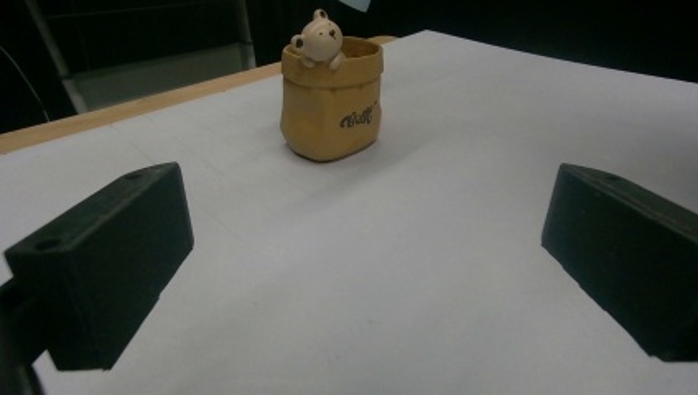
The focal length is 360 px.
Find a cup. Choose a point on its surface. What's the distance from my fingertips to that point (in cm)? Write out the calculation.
Where the fingertips would meet: at (365, 182), depth ~ 10.8 cm
Cup: at (330, 102), depth ~ 25.5 cm
Ahead = object depth - fingertip depth = 25.5 - 10.8 = 14.7 cm
Right of the fingertips ~ -1.9 cm
Down from the fingertips ~ -6.3 cm
Distance = sqrt(ahead**2 + right**2 + down**2) = sqrt(14.7**2 + (-1.9)**2 + (-6.3)**2) = 16.1 cm
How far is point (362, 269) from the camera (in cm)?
19.7
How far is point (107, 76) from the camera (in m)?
1.435
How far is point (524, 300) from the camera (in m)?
0.182
